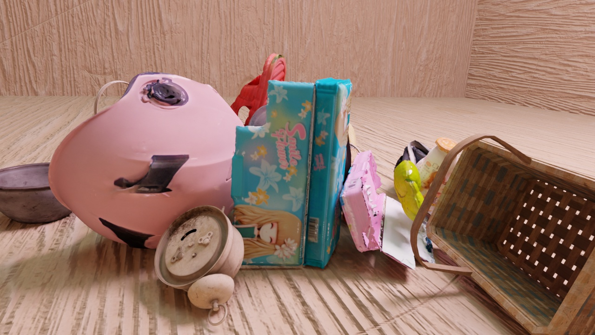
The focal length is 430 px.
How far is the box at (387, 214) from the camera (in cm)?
60.3
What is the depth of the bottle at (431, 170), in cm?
61.8
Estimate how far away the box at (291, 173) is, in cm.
51.2
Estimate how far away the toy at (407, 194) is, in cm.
57.3
